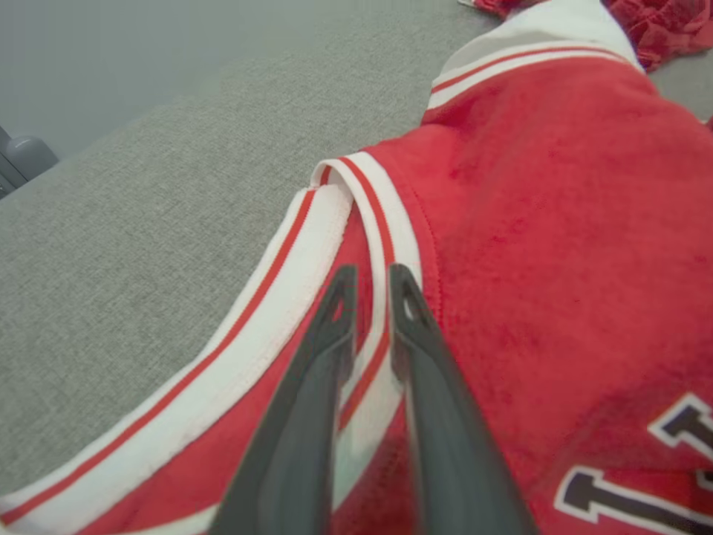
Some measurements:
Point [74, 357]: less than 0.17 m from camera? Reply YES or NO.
YES
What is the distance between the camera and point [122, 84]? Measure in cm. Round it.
Point [122, 84] is at a depth of 45 cm.
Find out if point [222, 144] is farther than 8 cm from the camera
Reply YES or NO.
YES
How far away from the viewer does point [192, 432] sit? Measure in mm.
Point [192, 432] is at a depth of 99 mm.
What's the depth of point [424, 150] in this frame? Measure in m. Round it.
In this image, the depth of point [424, 150] is roughly 0.13 m.
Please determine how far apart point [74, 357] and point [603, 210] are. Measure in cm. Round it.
distance from point [74, 357] to point [603, 210] is roughly 16 cm
